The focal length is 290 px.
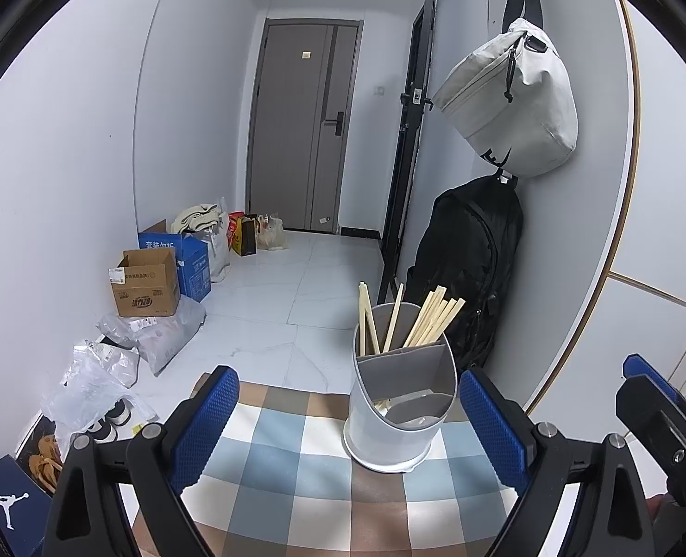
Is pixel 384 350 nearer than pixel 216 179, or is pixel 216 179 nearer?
pixel 384 350

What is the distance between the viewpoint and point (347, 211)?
8.112 feet

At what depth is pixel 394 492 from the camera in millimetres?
250

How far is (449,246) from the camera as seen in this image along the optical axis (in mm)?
483

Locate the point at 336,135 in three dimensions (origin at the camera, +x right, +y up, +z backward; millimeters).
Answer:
(-61, 1201, -2180)

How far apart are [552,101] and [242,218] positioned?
183.3cm

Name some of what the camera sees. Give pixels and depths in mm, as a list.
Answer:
- grey bag (511, 98): 261 mm
- black backpack (473, 270): 425 mm
- checked tablecloth (302, 496): 239 mm
- white utensil holder (401, 418): 249 mm
- grey door (302, 117): 2119 mm

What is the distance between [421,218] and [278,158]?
162.0 cm

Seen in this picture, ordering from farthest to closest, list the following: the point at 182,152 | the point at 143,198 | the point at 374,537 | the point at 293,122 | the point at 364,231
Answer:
the point at 364,231
the point at 293,122
the point at 182,152
the point at 143,198
the point at 374,537

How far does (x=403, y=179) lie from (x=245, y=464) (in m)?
0.904

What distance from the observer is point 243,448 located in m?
0.284

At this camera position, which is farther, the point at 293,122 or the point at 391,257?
the point at 293,122

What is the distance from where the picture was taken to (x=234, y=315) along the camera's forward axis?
4.071 feet

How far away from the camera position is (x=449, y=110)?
0.359 meters

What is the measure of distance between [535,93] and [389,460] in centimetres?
50.4

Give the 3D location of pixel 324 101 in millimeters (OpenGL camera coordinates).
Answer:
(-158, 1481, -2052)

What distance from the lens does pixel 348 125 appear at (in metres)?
2.136

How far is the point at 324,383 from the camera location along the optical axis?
94.0 centimetres
